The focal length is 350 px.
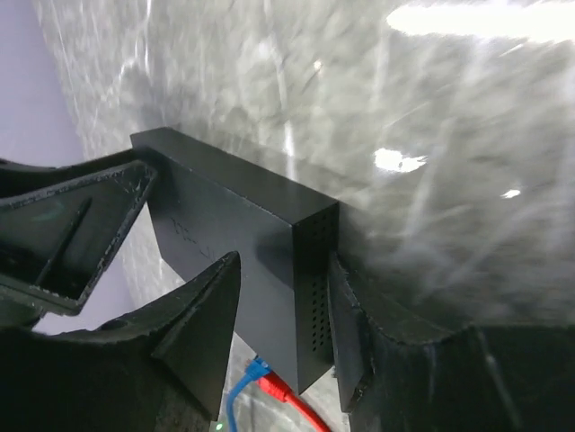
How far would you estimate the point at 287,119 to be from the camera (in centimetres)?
14.4

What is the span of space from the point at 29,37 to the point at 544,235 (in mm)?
607

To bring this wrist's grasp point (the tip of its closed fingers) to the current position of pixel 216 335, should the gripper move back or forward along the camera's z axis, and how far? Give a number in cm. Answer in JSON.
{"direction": "back", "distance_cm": 4.3}

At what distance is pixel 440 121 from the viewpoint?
96mm

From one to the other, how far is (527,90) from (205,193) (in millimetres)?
131

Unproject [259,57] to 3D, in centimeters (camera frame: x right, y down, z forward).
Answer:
(-1.4, -6.4, 14.4)

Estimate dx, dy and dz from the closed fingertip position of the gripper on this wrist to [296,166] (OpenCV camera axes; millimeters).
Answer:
(6, -39, 2)

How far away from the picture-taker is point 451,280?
0.368 feet

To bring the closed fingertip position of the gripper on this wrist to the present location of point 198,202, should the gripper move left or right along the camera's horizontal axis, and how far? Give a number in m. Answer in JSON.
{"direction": "left", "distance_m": 0.043}

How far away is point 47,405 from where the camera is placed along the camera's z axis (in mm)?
40

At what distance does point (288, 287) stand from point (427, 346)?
101 mm

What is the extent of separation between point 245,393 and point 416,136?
1.004ft

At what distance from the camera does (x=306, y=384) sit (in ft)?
0.56

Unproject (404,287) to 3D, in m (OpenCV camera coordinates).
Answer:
(0.040, 0.027, 0.128)

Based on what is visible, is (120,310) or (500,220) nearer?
(500,220)

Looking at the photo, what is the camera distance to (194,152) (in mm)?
191

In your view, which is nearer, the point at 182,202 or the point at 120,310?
the point at 182,202

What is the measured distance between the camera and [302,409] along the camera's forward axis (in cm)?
22.8

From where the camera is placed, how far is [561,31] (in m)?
0.07

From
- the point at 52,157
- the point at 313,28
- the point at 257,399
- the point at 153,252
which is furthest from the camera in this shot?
the point at 52,157

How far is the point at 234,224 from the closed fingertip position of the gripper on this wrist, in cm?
2.6

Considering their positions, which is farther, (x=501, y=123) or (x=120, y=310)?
(x=120, y=310)

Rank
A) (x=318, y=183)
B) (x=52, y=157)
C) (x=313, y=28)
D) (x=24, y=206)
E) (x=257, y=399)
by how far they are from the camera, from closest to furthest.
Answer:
(x=313, y=28), (x=318, y=183), (x=24, y=206), (x=257, y=399), (x=52, y=157)

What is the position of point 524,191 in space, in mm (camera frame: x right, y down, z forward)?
(57, -6, 87)

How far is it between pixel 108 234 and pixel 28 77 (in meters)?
0.44

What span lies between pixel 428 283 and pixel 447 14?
8.0 cm

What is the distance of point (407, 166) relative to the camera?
0.359 ft
